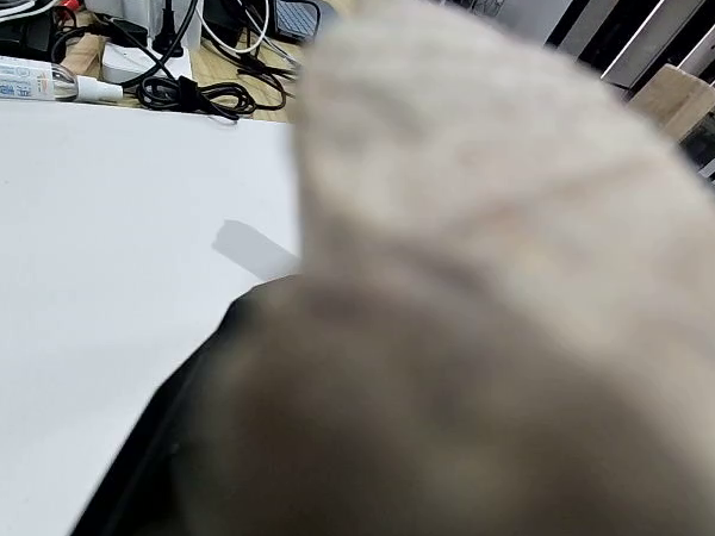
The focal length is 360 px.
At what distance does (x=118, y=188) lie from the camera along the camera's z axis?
0.292m

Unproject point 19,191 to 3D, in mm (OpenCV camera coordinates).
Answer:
(-241, -55, 258)

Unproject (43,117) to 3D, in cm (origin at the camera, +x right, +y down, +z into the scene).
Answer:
(-26.9, -12.9, 31.1)

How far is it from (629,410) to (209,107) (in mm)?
448

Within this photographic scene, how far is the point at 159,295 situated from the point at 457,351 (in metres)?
0.237

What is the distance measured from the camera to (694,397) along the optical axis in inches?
2.36

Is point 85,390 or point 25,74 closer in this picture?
point 85,390

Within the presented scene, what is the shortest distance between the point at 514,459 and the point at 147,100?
0.449 meters

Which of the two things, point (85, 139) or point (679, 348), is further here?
point (85, 139)

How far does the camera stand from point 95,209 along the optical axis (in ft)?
0.893

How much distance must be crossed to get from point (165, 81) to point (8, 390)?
13.01 inches

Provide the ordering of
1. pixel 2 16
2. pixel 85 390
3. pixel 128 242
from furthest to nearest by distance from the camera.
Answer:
1. pixel 2 16
2. pixel 128 242
3. pixel 85 390

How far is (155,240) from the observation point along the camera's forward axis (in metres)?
0.273

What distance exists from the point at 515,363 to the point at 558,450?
17 mm

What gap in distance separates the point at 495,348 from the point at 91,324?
241 mm

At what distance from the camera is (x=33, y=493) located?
16.0 cm

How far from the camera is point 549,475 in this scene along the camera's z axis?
6.1cm

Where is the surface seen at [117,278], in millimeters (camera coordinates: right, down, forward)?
(-160, 7, 243)

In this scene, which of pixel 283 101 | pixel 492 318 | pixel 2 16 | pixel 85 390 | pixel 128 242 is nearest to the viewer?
pixel 492 318

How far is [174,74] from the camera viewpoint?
39.7 cm

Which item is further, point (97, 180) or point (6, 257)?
point (97, 180)

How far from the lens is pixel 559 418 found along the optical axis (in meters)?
0.063

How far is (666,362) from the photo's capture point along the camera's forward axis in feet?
0.213
